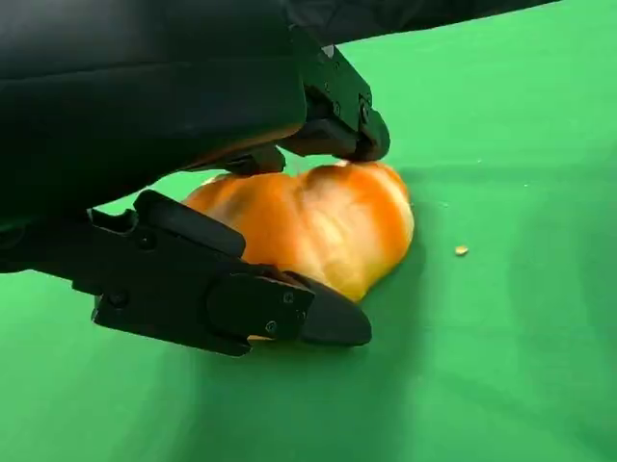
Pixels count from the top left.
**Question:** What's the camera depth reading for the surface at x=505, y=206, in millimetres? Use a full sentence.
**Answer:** The surface at x=505, y=206 is at a depth of 159mm.

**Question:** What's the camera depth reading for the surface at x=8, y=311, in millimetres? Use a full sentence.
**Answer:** The surface at x=8, y=311 is at a depth of 238mm.

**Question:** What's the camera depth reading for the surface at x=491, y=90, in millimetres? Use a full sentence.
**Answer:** The surface at x=491, y=90 is at a depth of 242mm.

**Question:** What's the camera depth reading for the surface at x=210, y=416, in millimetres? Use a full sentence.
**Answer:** The surface at x=210, y=416 is at a depth of 130mm.

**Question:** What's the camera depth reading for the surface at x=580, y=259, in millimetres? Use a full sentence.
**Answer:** The surface at x=580, y=259 is at a depth of 128mm.

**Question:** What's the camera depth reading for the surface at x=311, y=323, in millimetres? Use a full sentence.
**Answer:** The surface at x=311, y=323 is at a depth of 109mm.

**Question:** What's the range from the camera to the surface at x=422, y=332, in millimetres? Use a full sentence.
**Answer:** Measured from the camera, the surface at x=422, y=332 is 127mm away.

